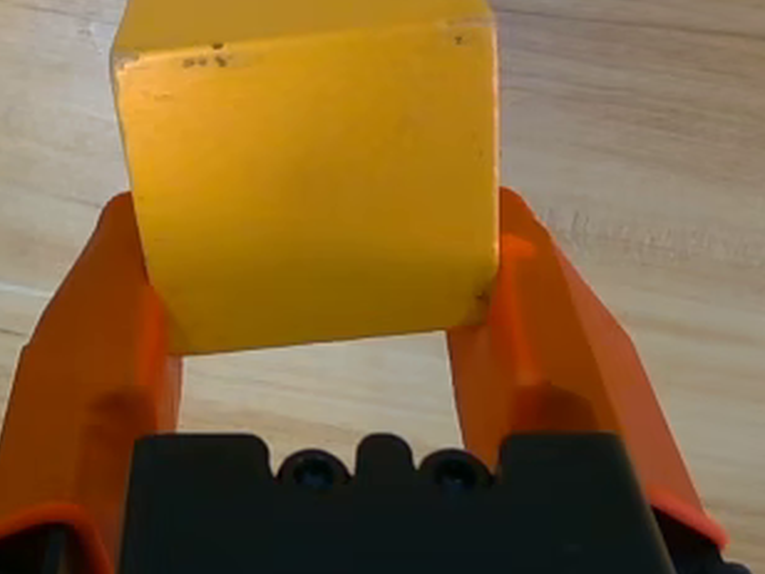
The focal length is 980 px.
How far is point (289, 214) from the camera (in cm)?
11.8
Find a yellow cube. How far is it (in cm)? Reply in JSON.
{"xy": [309, 85], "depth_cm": 11.1}
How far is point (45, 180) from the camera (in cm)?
25.7
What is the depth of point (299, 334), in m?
0.12
